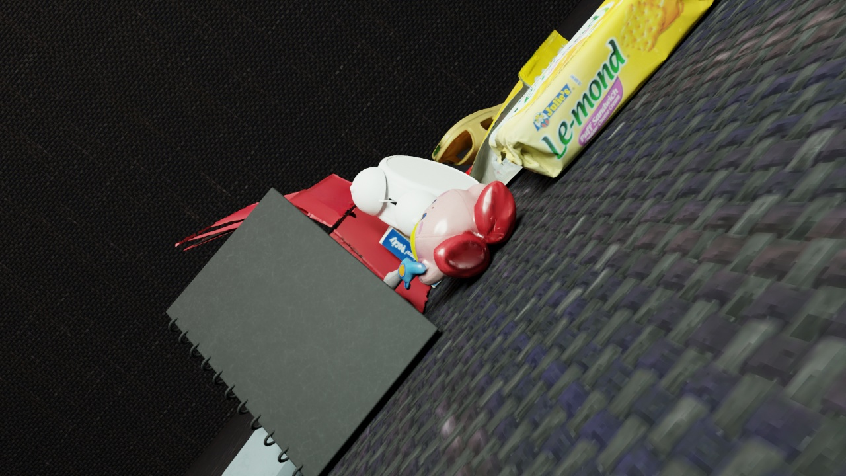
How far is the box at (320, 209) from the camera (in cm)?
71.9
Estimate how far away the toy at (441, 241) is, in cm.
57.8
